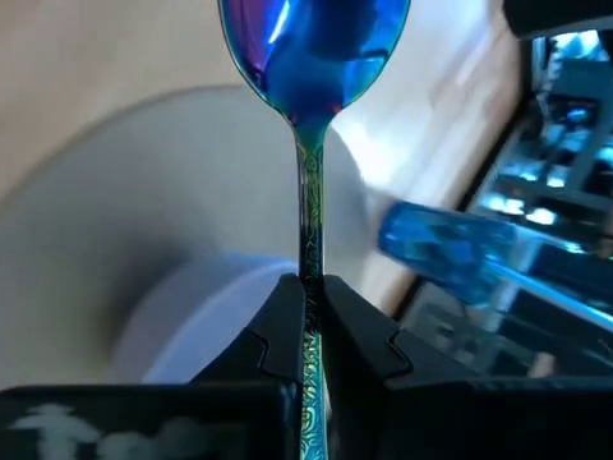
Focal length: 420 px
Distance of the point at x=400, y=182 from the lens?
About 0.453 meters
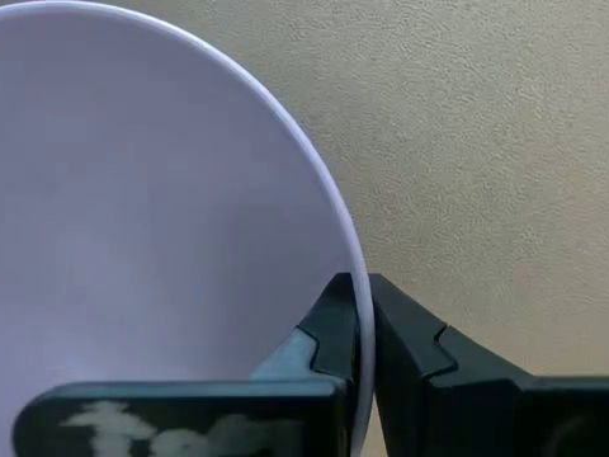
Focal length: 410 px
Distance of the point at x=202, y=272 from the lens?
About 0.131 meters
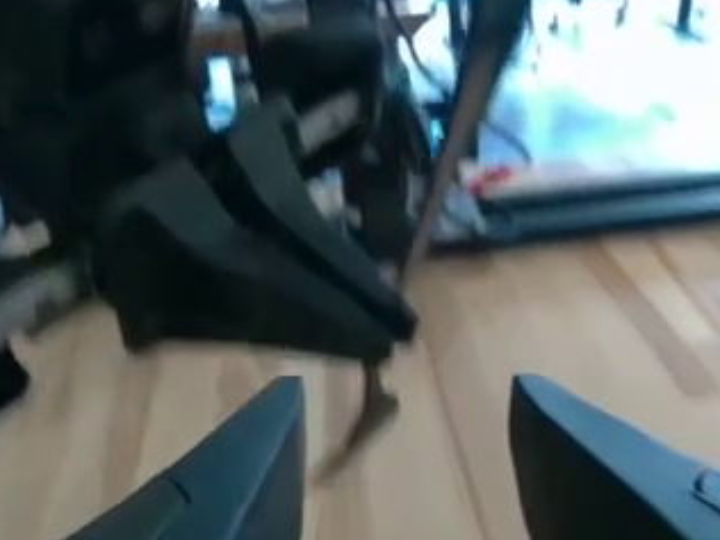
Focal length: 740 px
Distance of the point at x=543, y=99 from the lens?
About 3.500 meters
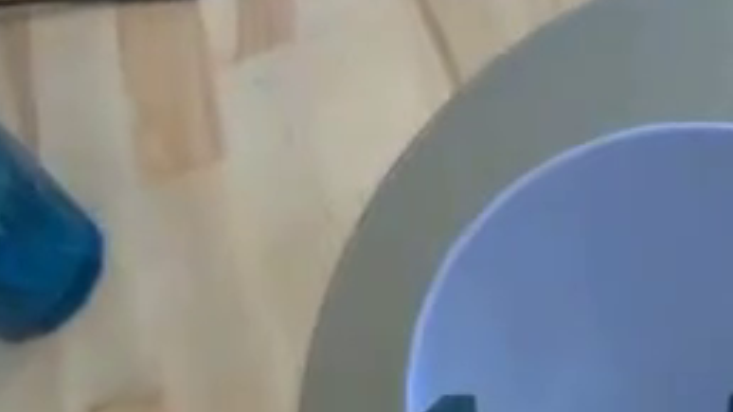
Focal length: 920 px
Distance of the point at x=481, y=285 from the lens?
About 0.269 meters
